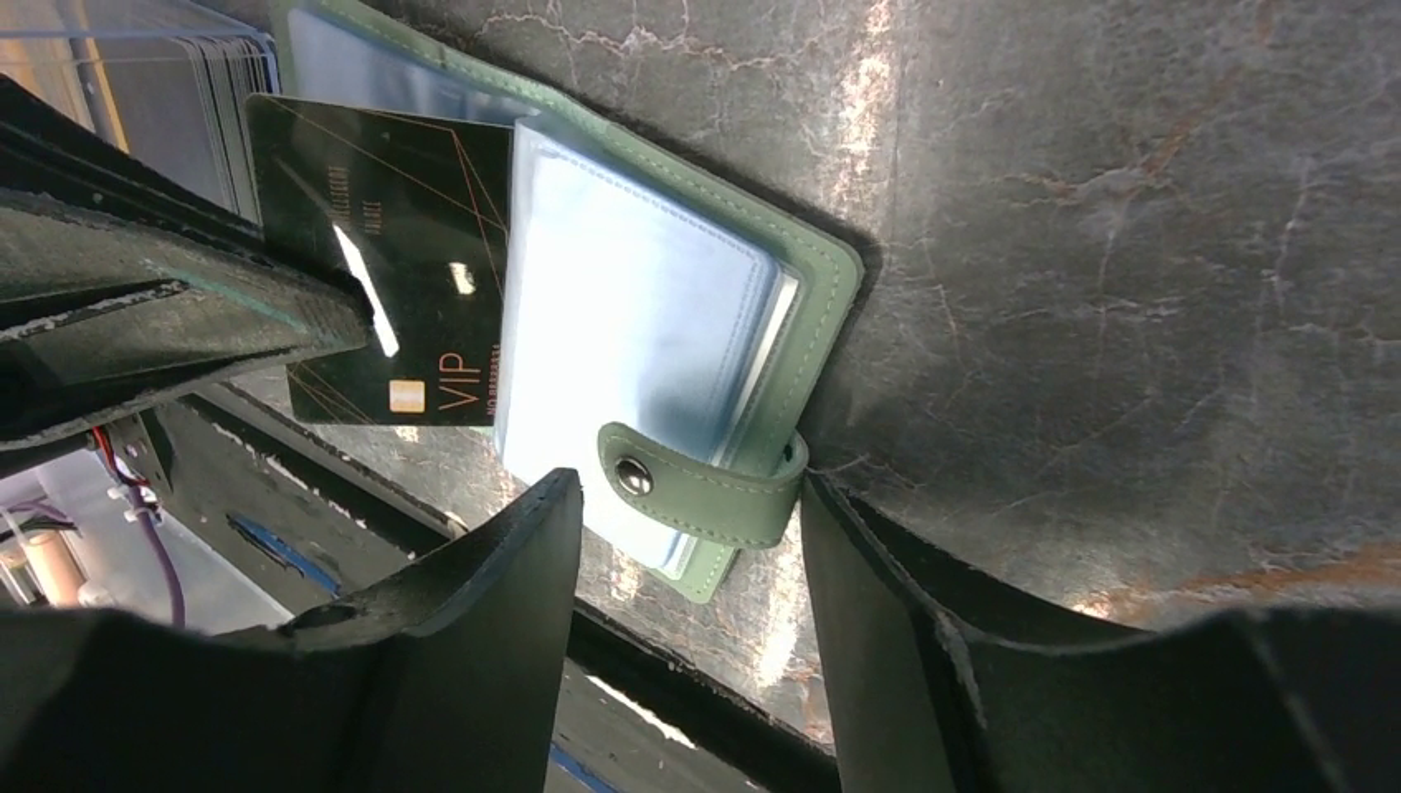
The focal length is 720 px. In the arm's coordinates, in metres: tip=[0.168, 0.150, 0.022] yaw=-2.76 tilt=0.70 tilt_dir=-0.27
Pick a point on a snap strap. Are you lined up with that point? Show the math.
Snap strap: pixel (736, 498)
Spot straight below the gripper: (691, 481)
Error right in the picture ≈ 0.012 m
Error up in the picture ≈ 0.001 m
Picture right, in the arm's axes = (cos(yaw), sin(yaw)) = (cos(-2.76), sin(-2.76)) = (-0.928, -0.372)
Picture up, in the arm's axes = (-sin(yaw), cos(yaw)) = (0.372, -0.928)
Move = error right × picture right + error up × picture up = 0.012 × (-0.928, -0.372) + 0.001 × (0.372, -0.928) = (-0.011, -0.005) m
Goal = tip + move = (0.168, 0.150) + (-0.011, -0.005) = (0.157, 0.145) m
Distance to move = √((-0.011)² + (-0.005)²) = 0.012 m
Lined up (within 0.02 m)? 0.012 < 0.02, so yes
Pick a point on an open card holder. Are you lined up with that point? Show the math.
Open card holder: pixel (828, 281)
Spot straight below the gripper: (691, 481)
Error right in the picture ≈ 0.020 m
Error up in the picture ≈ 0.043 m
Picture right, in the arm's axes = (cos(yaw), sin(yaw)) = (cos(-2.76), sin(-2.76)) = (-0.928, -0.372)
Picture up, in the arm's axes = (-sin(yaw), cos(yaw)) = (0.372, -0.928)
Move = error right × picture right + error up × picture up = 0.020 × (-0.928, -0.372) + 0.043 × (0.372, -0.928) = (-0.003, -0.047) m
Goal = tip + move = (0.168, 0.150) + (-0.003, -0.047) = (0.165, 0.103) m
Distance to move = √((-0.003)² + (-0.047)²) = 0.047 m
Lined up (within 0.02 m)? 0.047 ≥ 0.02, so no
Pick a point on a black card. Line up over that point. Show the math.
Black card: pixel (413, 232)
Spot straight below the gripper: (691, 481)
Error right in the picture ≈ -0.070 m
Error up in the picture ≈ 0.044 m
Picture right, in the arm's axes = (cos(yaw), sin(yaw)) = (cos(-2.76), sin(-2.76)) = (-0.928, -0.372)
Picture up, in the arm's axes = (-sin(yaw), cos(yaw)) = (0.372, -0.928)
Move = error right × picture right + error up × picture up = -0.070 × (-0.928, -0.372) + 0.044 × (0.372, -0.928) = (0.081, -0.015) m
Goal = tip + move = (0.168, 0.150) + (0.081, -0.015) = (0.249, 0.135) m
Distance to move = √(0.081² + (-0.015)²) = 0.082 m
Lined up before moving (within 0.02 m)? 0.082 ≥ 0.02, so no
